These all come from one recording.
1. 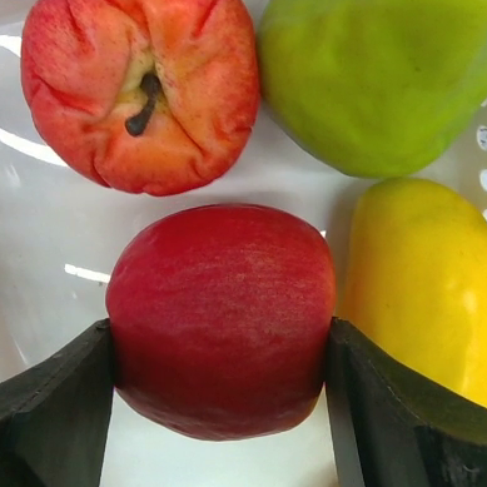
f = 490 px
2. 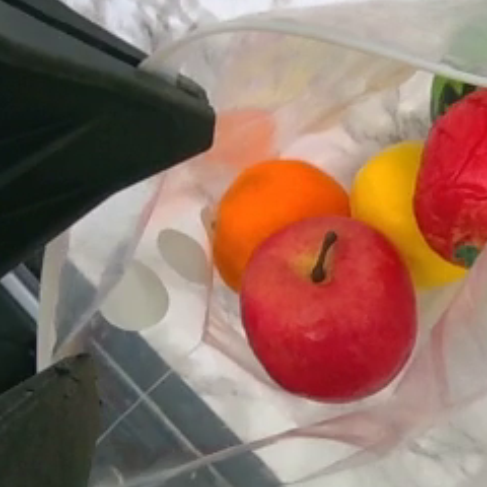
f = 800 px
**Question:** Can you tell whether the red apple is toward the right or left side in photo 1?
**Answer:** left

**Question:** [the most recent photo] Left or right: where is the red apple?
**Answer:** right

